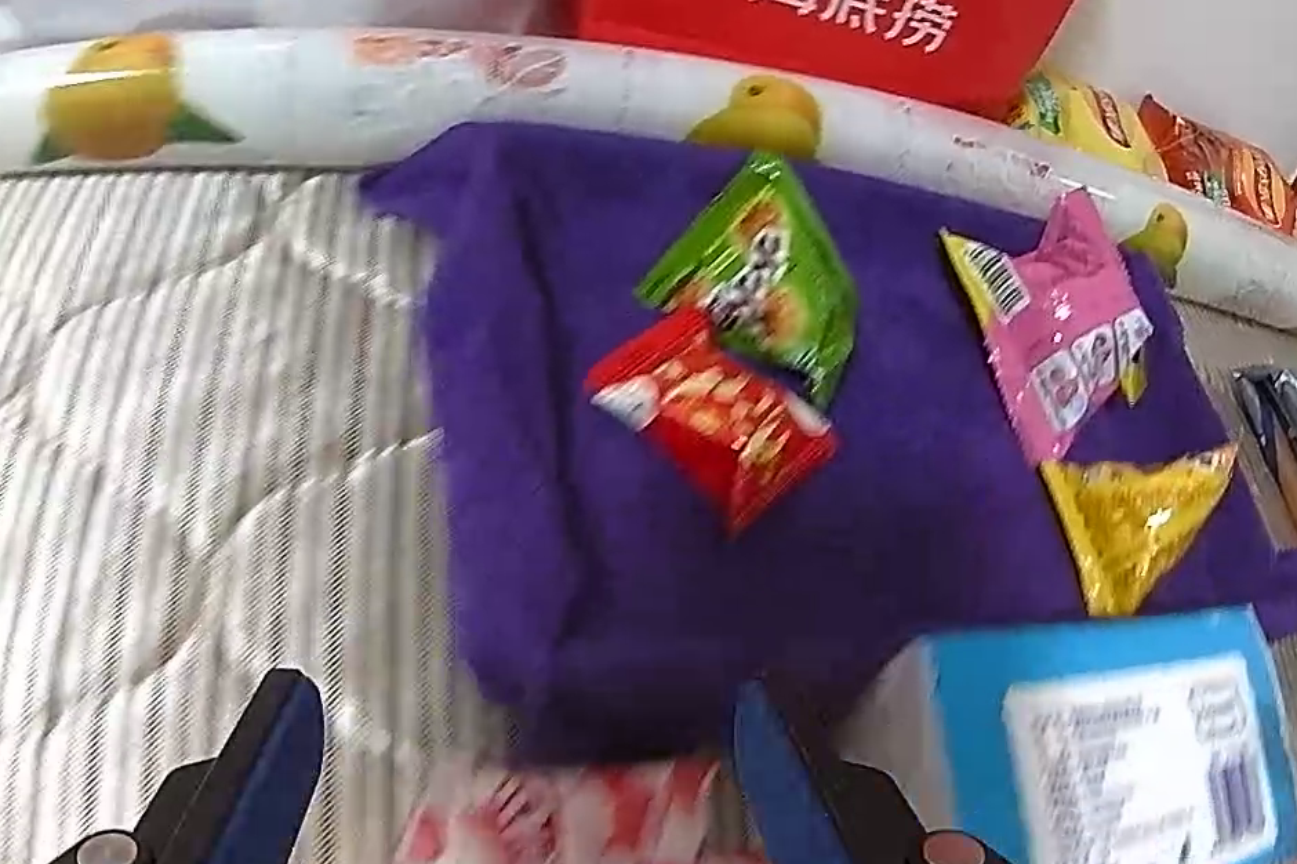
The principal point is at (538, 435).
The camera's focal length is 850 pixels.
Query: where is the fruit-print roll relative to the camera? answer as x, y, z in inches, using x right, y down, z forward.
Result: (-3.6, -5.3, 10.7)
